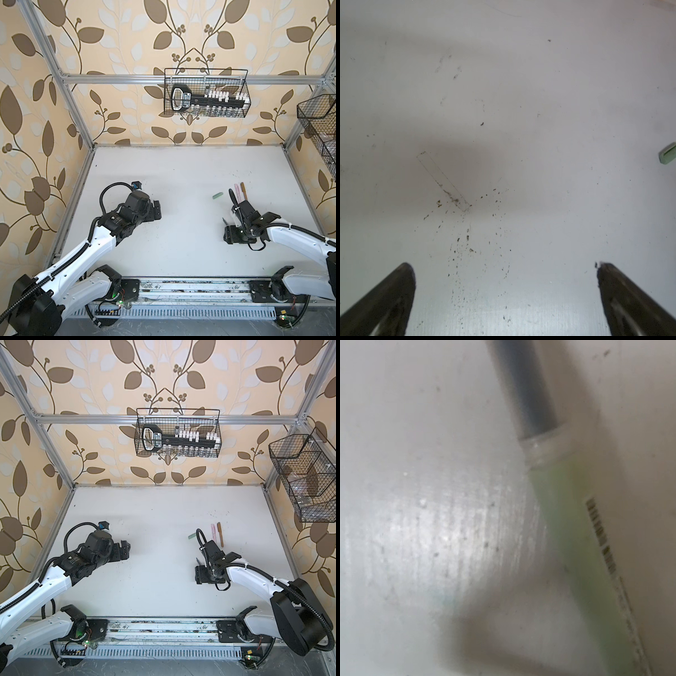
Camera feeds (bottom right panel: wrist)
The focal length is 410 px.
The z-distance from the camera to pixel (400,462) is 0.10 meters.
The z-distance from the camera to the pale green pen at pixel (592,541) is 0.09 meters.
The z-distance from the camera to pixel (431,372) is 0.09 meters.
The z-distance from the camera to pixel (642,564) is 0.09 meters.
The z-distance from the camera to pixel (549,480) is 0.09 meters.
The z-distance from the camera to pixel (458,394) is 0.09 meters.
